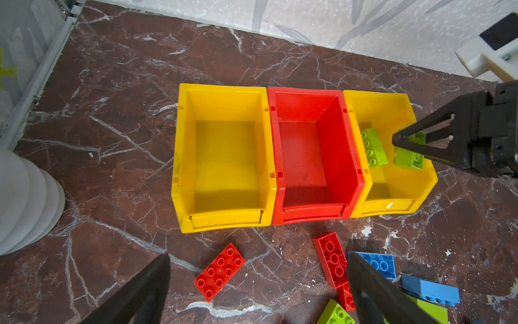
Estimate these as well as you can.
(1) If a rail moved the gripper sideways until it reached the lime green lego located at x=376, y=157, would it carry the gripper right or left in the camera image?
(a) left
(b) right
Solution: b
(2) If the image were displayed upside down on a monitor, which of the blue brick located at x=429, y=290 or the small lime green brick located at x=409, y=160 would a viewer see further down the screen?
(a) the blue brick
(b) the small lime green brick
Solution: b
